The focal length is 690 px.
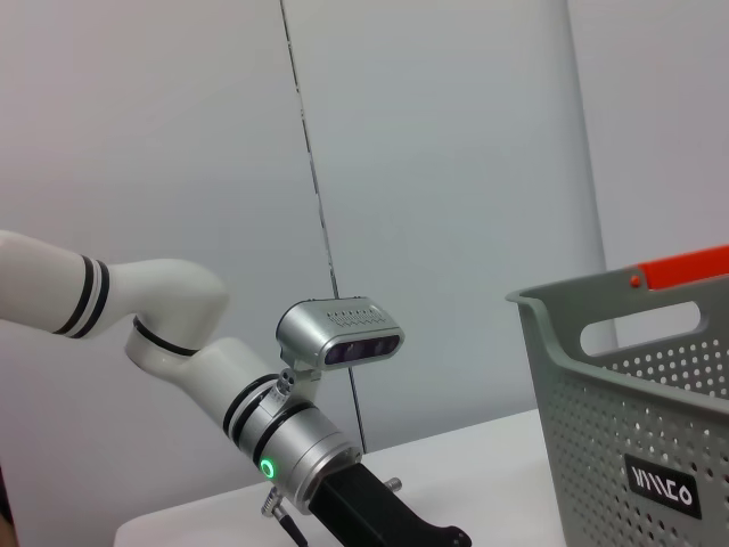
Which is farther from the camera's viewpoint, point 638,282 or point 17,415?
point 17,415

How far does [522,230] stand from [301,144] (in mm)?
307

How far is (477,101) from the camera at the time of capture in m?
0.878

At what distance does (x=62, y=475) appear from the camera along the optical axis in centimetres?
79.4

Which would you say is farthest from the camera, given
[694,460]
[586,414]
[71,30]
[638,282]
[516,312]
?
[516,312]

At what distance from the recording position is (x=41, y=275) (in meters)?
0.470

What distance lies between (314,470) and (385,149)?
48.0cm

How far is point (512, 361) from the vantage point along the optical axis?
3.001 feet

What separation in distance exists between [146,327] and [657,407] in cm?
37.5

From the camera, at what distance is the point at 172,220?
2.671 ft

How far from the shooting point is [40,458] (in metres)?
0.788

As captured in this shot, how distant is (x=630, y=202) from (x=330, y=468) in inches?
20.91

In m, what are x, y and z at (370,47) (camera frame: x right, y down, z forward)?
(-0.001, -0.279, 0.847)

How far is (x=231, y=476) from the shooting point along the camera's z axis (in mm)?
836

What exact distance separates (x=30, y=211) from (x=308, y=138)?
32.5 cm

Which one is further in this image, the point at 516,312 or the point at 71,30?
the point at 516,312

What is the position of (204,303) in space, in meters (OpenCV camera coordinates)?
(-0.133, 0.023, 0.550)

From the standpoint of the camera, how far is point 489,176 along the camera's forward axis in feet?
2.920

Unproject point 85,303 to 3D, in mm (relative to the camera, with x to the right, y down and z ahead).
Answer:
(-203, 20, 494)

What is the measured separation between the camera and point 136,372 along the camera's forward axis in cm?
80.4

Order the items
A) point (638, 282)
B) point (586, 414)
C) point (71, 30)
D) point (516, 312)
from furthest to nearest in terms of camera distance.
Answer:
point (516, 312), point (71, 30), point (638, 282), point (586, 414)

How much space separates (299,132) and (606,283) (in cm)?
43.6

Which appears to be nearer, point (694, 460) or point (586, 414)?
point (694, 460)
